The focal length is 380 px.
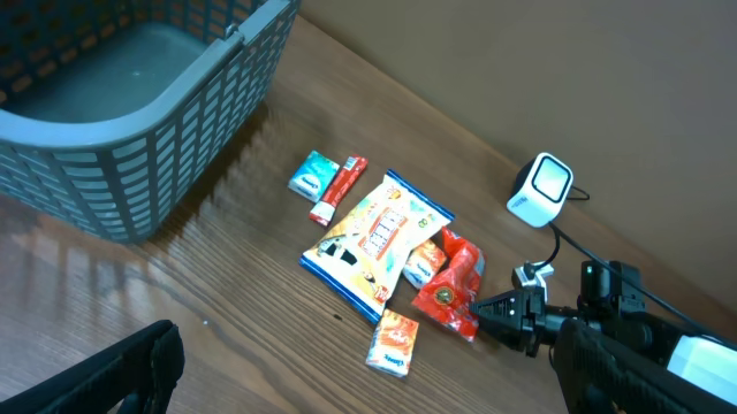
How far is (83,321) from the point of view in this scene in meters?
0.404

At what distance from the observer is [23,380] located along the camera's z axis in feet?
1.196

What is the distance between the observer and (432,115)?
0.804 m

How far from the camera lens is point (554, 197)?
2.350 feet

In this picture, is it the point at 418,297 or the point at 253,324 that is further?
the point at 418,297

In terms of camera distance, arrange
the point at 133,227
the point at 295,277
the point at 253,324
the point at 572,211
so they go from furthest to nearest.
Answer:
1. the point at 572,211
2. the point at 295,277
3. the point at 253,324
4. the point at 133,227

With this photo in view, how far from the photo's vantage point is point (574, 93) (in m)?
0.689

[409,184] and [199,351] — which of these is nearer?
[199,351]

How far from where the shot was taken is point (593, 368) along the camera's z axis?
7.9cm

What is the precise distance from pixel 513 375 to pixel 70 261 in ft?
2.019

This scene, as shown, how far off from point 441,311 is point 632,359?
1.613 ft

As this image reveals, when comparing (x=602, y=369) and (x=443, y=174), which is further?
(x=443, y=174)

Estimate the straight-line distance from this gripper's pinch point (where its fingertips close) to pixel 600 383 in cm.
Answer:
5.3

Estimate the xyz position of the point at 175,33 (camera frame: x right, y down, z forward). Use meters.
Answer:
(-0.317, -0.286, 0.609)

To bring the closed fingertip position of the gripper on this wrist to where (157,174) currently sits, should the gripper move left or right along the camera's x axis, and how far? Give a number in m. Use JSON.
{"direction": "left", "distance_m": 0.192}

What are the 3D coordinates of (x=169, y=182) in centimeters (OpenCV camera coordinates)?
(-20.8, -2.7, 38.9)

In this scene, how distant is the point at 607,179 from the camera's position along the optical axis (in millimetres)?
778

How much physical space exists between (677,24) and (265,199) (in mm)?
676

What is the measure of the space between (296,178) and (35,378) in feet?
1.206

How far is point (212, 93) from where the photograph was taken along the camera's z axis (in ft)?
1.143

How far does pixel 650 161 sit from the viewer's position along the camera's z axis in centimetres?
71.5

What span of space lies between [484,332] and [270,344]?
33.1cm

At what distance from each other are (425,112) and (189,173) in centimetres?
51.7

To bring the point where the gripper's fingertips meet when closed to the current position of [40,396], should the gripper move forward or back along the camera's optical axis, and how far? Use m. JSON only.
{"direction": "back", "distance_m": 0.035}

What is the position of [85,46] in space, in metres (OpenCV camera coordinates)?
(-0.398, -0.227, 0.520)

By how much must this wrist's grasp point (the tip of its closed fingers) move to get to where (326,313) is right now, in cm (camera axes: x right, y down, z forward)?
(-5.6, 11.0, 41.4)

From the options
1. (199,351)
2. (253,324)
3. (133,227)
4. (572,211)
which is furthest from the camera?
(572,211)
